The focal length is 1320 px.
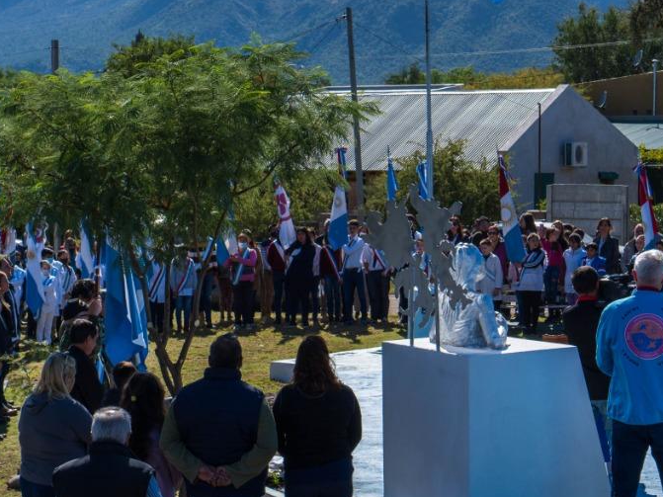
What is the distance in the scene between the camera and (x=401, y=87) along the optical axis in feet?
224

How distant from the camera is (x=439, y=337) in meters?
8.43

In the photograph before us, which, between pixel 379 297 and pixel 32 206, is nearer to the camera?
pixel 32 206

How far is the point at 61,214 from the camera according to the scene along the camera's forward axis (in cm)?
1171

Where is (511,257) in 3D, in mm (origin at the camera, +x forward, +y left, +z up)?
(21347, -2915, -146)

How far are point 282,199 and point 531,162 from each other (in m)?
25.3

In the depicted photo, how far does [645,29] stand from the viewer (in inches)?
1124

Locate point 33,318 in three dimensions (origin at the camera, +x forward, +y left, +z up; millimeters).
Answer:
(23275, 5097, -1200)

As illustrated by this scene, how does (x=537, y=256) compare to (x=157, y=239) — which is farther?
(x=537, y=256)

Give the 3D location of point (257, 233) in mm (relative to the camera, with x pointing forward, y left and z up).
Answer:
(31033, 1711, 347)

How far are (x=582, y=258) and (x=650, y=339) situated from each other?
46.4ft

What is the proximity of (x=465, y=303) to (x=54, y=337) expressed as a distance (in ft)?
42.3

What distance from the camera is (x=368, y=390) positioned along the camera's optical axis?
15.5 meters

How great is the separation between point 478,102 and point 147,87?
40588 mm

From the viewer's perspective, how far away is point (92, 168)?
1144 cm

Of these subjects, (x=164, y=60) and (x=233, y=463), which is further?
(x=164, y=60)

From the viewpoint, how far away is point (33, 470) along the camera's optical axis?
27.8 ft

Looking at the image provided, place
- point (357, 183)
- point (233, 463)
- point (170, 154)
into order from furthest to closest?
point (357, 183)
point (170, 154)
point (233, 463)

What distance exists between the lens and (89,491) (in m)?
6.42

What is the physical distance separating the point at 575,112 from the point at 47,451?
4174cm

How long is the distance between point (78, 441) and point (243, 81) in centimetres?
400

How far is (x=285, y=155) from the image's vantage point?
11.7 m

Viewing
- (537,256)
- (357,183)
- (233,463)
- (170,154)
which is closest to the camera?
(233,463)
